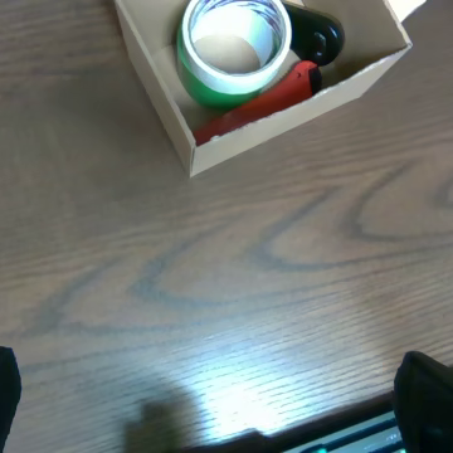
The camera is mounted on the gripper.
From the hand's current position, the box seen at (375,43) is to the right.
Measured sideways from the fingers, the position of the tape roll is 4.0 cm right.
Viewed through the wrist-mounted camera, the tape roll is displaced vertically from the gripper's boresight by 7.9 cm up.
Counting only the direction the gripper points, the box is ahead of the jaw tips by 30.5 cm.
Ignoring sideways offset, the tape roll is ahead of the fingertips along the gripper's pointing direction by 33.6 cm.
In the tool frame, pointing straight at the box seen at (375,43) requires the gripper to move up.
